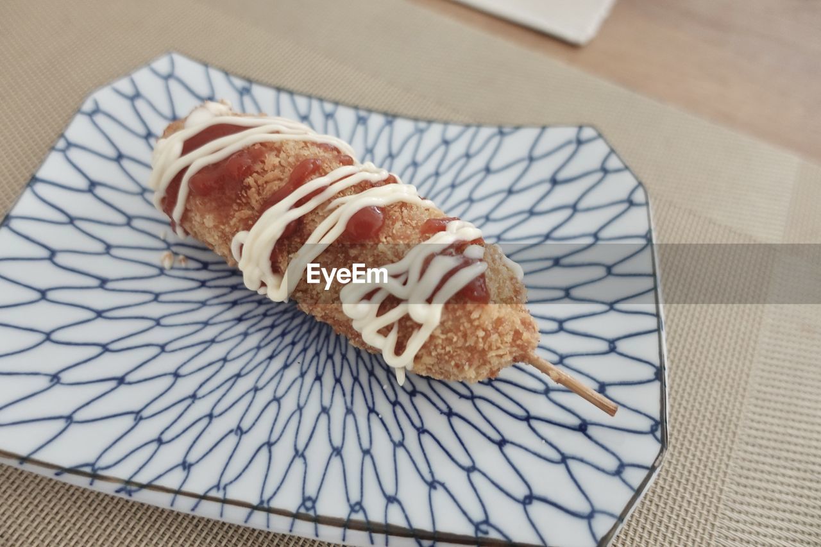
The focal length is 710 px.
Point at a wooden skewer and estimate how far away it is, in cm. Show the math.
Pixel: (573, 385)
Endpoints: (528, 357), (616, 410)
Size in pixels = sqrt((616 - 528)^2 + (410 - 357)^2) = 103 px
Physical size: about 3.0 cm
Distance from the camera = focal length * physical size / size in pixels = 710 * 3.0 / 103 = 20.7 cm
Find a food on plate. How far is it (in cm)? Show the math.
Pixel: (347, 233)
Endpoints: (160, 138), (613, 407)
Size in pixels = sqrt((613 - 160)^2 + (407 - 138)^2) = 527 px
Physical size: about 16.0 cm
Distance from the camera = focal length * physical size / size in pixels = 710 * 16.0 / 527 = 21.6 cm
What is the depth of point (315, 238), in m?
0.211
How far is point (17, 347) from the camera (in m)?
0.212
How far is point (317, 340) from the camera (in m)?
0.233
